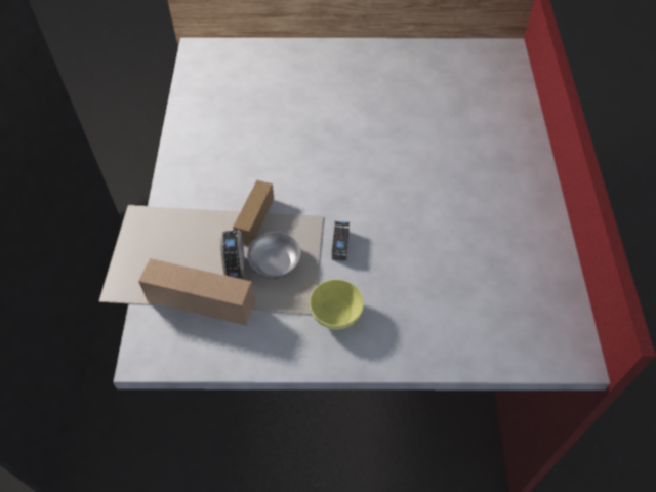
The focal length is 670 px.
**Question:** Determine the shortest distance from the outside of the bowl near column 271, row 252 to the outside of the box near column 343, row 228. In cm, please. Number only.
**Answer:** 5.5

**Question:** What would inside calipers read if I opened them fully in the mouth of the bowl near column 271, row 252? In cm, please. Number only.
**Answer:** 9.3

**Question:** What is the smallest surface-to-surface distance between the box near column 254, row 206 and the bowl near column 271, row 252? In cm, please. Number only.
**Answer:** 1.0

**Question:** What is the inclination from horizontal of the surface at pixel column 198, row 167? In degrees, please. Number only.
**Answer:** 0

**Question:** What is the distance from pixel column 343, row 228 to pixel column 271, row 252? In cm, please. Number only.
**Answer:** 14.0

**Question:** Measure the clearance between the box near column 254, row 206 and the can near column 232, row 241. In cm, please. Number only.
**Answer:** 0.9

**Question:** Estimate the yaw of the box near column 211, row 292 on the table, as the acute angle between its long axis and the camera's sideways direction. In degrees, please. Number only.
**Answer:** 15

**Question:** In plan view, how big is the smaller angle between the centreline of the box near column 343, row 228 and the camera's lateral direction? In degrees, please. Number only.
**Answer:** 85

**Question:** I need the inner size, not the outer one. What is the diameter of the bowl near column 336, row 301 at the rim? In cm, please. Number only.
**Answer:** 8.7

